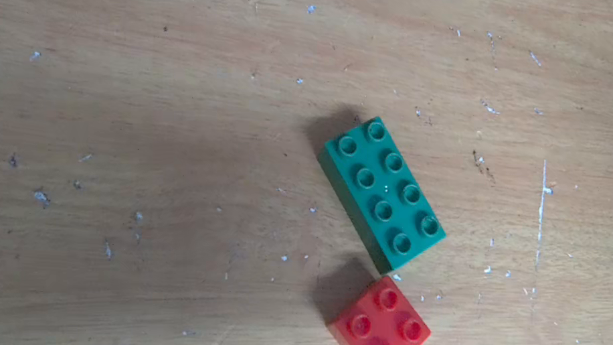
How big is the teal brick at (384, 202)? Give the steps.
Physical size ≈ 6.3 cm
Endpoints: (346, 132), (415, 257)
Size in the image = sqrt((415 - 346)^2 + (257 - 132)^2) = 143 px
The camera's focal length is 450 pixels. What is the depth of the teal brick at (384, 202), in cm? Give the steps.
Depth = focal length * physical size / size in the image = 450 * 6.3 / 143 = 19.8 cm
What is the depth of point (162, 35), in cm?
21.8
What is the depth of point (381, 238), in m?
0.208
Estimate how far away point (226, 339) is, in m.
0.194
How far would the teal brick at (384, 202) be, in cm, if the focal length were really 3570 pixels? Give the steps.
Depth = focal length * physical size / size in the image = 3570 * 6.3 / 143 = 157.3 cm
